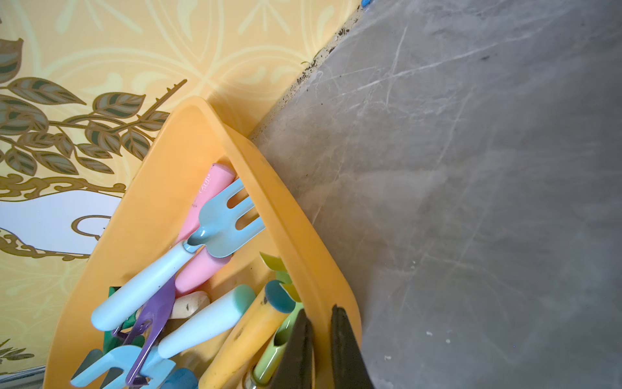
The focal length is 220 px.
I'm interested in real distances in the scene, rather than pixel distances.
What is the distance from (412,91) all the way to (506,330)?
0.141 m

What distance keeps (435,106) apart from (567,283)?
109 millimetres

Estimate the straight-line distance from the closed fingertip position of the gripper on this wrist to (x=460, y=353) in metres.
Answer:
0.078

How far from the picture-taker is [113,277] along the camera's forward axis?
25.3 centimetres

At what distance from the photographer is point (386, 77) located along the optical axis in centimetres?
17.1

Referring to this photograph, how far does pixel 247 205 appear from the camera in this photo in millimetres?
187

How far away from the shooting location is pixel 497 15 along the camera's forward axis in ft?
0.452

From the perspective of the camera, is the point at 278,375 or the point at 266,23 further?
the point at 266,23

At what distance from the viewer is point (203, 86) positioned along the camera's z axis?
0.239m

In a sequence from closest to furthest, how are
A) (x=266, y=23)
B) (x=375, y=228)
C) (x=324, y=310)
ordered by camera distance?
1. (x=324, y=310)
2. (x=375, y=228)
3. (x=266, y=23)

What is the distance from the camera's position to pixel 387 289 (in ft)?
0.446

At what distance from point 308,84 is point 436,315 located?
0.676 feet

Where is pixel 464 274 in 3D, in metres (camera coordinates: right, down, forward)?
(0.079, 0.039, 0.117)

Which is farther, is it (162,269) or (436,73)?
(162,269)

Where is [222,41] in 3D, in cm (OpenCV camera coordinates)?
(-9.4, -14.2, 21.6)

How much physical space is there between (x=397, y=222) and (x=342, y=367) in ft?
0.314

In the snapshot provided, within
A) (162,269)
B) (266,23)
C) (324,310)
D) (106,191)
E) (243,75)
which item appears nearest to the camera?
(324,310)

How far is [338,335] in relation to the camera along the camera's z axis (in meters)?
0.075

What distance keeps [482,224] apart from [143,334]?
28.0cm

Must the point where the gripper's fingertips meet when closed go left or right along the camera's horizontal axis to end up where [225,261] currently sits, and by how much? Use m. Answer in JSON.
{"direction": "left", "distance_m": 0.084}

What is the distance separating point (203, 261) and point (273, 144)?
12.3 centimetres

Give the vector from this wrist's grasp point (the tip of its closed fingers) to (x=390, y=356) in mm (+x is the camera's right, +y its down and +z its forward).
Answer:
(42, 36, 32)

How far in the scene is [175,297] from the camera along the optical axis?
21.1 centimetres

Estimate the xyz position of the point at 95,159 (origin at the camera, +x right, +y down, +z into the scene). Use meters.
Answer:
(-0.254, -0.039, 0.250)

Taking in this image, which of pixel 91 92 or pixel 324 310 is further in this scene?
pixel 91 92

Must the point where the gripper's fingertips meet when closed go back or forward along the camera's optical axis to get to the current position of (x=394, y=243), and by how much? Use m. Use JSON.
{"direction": "forward", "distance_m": 0.045}

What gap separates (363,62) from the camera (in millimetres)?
187
